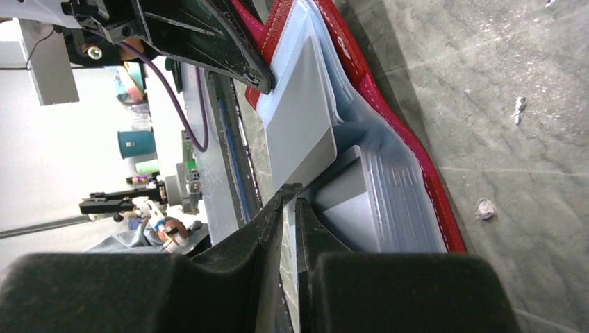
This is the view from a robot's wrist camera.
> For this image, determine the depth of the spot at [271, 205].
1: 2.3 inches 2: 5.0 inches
2
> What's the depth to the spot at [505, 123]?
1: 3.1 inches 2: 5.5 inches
1
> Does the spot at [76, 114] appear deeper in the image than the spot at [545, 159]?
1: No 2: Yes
2
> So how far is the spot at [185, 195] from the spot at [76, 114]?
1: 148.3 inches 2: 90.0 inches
2
